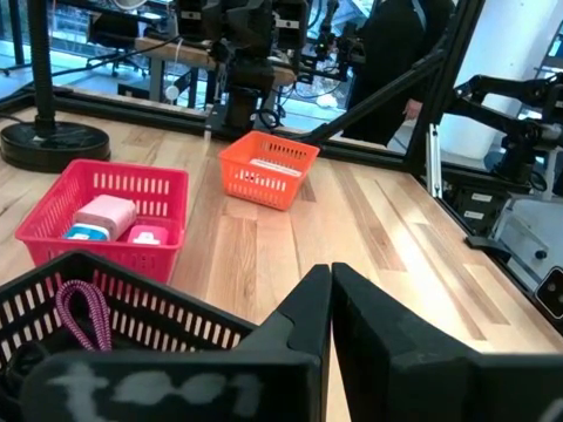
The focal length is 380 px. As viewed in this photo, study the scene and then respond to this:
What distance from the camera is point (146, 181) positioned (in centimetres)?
41.7

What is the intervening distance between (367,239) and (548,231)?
315.3 centimetres

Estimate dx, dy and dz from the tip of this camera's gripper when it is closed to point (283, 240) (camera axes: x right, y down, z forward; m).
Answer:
(-0.013, 0.015, 0.340)

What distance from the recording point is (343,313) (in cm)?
8.5

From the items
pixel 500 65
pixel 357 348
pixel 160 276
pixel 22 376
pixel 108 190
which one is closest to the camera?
pixel 357 348

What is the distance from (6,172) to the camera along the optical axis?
46.4 cm

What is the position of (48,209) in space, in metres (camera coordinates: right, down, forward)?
(-0.193, -0.001, 0.324)

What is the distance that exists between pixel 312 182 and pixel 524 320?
0.359m

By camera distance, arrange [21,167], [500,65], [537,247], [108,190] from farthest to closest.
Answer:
[500,65]
[537,247]
[21,167]
[108,190]

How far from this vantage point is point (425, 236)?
535 mm

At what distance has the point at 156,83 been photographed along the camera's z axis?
7.984ft

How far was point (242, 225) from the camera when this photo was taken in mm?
461

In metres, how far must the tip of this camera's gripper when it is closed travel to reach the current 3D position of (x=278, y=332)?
0.046

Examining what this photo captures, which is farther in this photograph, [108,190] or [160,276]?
[108,190]

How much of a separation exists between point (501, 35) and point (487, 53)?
0.194 metres

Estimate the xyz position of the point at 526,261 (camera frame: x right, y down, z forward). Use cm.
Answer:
(161.8, 33.8, 241.5)

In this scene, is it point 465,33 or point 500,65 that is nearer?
point 465,33

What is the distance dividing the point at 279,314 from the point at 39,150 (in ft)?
1.657

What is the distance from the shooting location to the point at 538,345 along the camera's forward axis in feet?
1.185

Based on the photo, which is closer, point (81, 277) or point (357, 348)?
point (357, 348)

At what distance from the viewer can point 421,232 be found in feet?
1.772

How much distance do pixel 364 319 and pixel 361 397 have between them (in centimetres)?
1.7

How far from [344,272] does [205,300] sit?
258 millimetres

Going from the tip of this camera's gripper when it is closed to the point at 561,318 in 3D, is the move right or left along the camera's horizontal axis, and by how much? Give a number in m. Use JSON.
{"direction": "right", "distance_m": 0.282}

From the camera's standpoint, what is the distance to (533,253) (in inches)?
100.38

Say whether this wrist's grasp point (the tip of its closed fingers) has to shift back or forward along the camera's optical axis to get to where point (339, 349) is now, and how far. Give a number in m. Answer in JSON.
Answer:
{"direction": "back", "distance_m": 0.018}

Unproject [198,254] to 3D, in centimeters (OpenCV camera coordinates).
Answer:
(-8.4, 4.5, 39.1)
